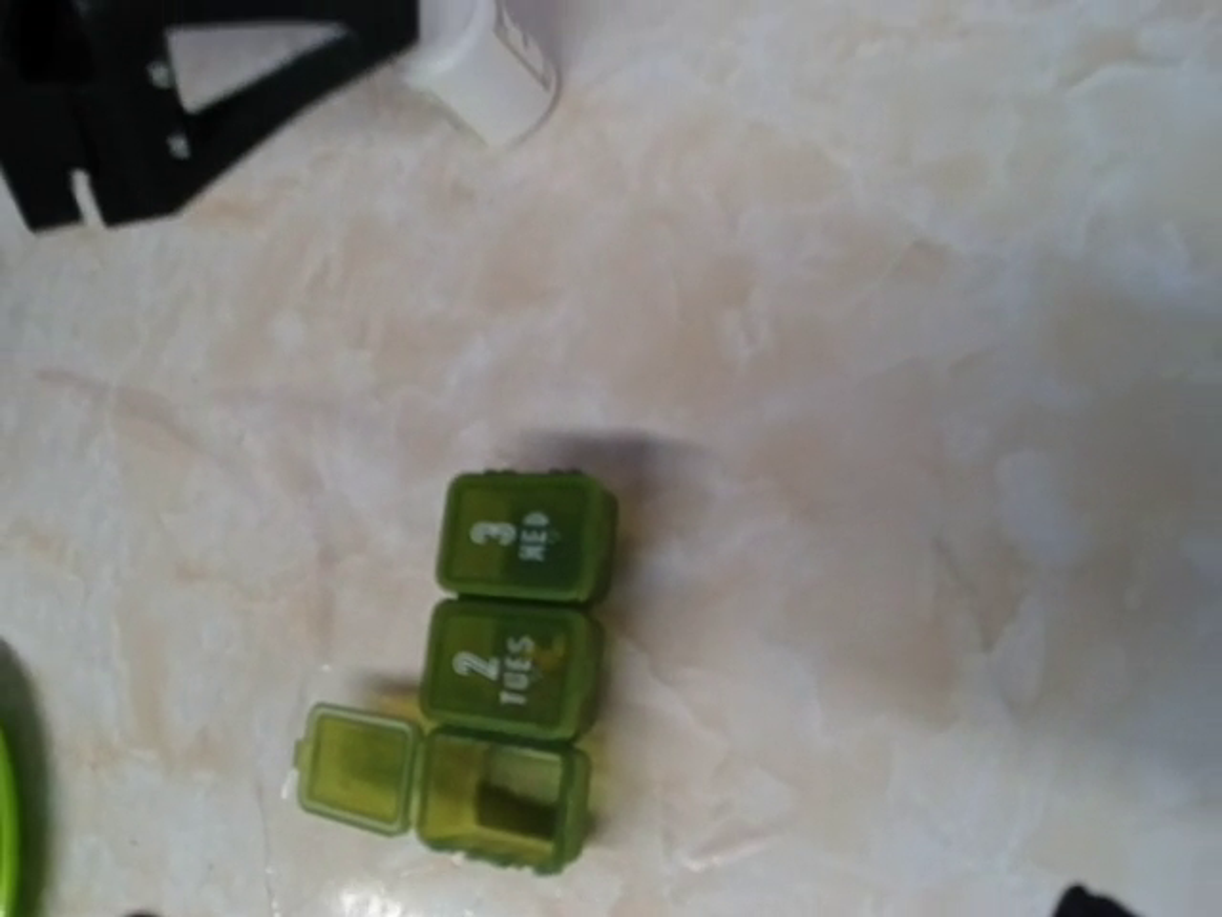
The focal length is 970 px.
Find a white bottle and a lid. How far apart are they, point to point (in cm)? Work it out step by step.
White bottle: pixel (472, 58), depth ≈ 24.4 cm
Lid: pixel (354, 755), depth ≈ 23.3 cm
Offset in the image plane ≈ 18.1 cm
Depth offset = 24.4 − 23.3 = 1.1 cm
Distance = √(offset in the image plane² + depth offset²) = √(18.1² + 1.1²) = 18.1 cm
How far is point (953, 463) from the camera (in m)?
0.20
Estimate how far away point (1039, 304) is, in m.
0.20
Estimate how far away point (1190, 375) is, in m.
0.18
